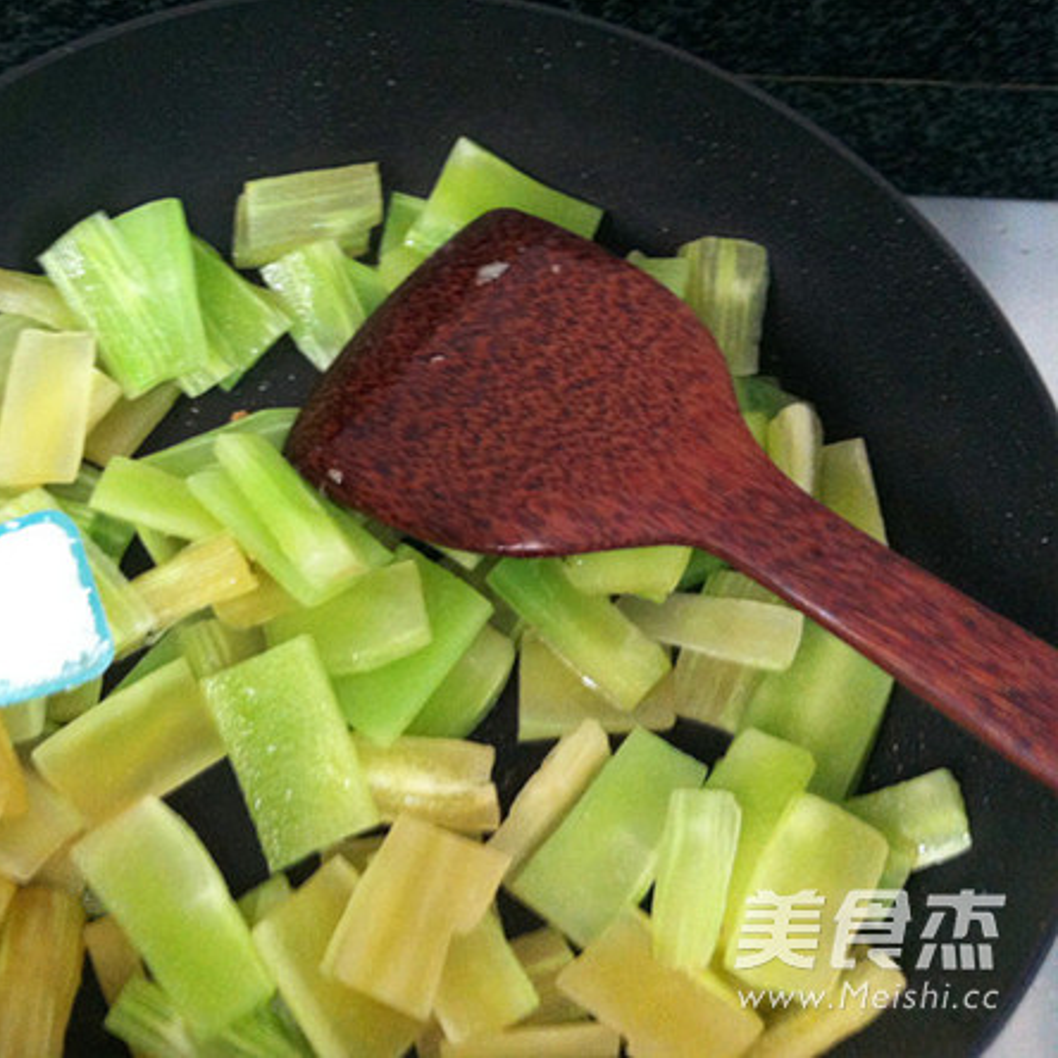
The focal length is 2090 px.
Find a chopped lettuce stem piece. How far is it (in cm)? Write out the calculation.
Location: (177, 913)
Edges: (115, 818), (241, 1016)
Apparent span = sqrt((241 - 115)**2 + (1016 - 818)**2) = 235 px
Actual span ~ 4.4 cm
Distance = focal length * actual span / apparent span = 2090 * 4.4 / 235 = 39.1 cm
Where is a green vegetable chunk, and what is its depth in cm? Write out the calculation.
Location: (291, 751)
Edges: (258, 656), (322, 847)
Apparent span = sqrt((322 - 258)**2 + (847 - 656)**2) = 201 px
Actual span ~ 3.9 cm
Distance = focal length * actual span / apparent span = 2090 * 3.9 / 201 = 40.6 cm
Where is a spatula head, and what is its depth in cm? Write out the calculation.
Location: (525, 401)
Edges: (310, 401), (735, 401)
Apparent span = 735 - 310 = 425 px
Actual span ~ 8.2 cm
Distance = focal length * actual span / apparent span = 2090 * 8.2 / 425 = 40.3 cm
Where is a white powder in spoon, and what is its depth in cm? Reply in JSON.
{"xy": [3, 611], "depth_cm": 32.6}
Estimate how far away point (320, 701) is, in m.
0.400
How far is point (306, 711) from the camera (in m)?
0.400
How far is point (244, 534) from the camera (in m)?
0.407
